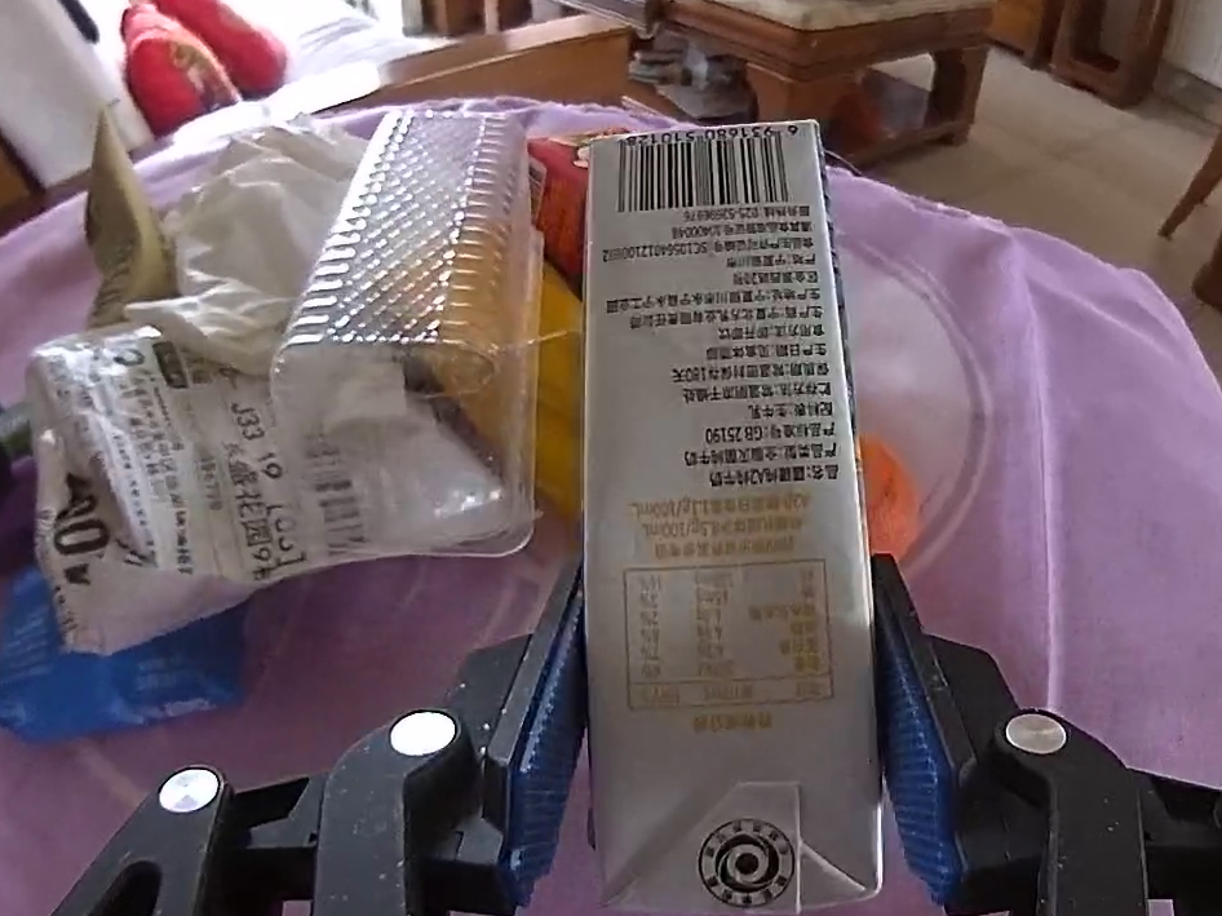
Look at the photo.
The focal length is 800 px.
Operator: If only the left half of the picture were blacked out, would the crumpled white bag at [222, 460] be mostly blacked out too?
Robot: yes
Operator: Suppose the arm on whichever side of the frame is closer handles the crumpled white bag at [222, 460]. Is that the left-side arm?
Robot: yes
